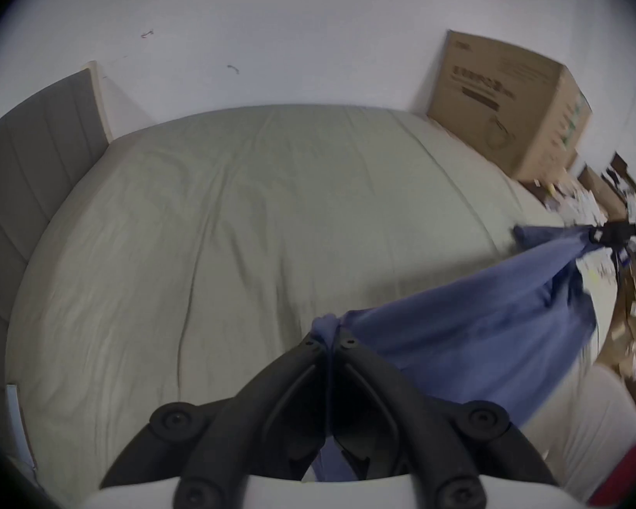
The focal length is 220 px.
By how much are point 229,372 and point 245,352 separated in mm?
27

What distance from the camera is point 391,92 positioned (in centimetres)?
78.4

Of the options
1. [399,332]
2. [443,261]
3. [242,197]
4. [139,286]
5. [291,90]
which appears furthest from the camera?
[291,90]

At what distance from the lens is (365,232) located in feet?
1.04

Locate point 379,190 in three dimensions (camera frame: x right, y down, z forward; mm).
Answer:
(113, -117, 385)

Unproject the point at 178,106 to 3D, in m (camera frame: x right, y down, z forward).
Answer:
(-0.558, -0.569, 0.622)

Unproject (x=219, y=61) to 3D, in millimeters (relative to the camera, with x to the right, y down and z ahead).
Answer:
(-372, -691, 540)

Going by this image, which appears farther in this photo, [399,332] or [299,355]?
[399,332]

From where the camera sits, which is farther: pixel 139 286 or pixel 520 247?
pixel 520 247

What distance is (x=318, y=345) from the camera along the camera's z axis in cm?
9.2

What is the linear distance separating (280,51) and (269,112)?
261 mm

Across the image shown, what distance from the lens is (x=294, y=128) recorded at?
55.8 centimetres

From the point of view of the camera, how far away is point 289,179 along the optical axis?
38.8 centimetres

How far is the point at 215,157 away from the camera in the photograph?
0.43m

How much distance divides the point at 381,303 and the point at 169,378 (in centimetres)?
25.0

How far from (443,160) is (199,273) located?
640mm

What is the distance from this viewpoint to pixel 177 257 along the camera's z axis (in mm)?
265

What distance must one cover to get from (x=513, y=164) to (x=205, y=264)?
0.94 m

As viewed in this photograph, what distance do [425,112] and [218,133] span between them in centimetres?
99.5

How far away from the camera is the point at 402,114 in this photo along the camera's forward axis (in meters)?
0.80

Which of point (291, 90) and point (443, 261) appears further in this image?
point (291, 90)

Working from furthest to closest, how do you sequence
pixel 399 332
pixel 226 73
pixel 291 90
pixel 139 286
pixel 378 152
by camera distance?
pixel 291 90, pixel 226 73, pixel 378 152, pixel 139 286, pixel 399 332

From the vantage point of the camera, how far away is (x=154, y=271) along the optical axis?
0.25 m
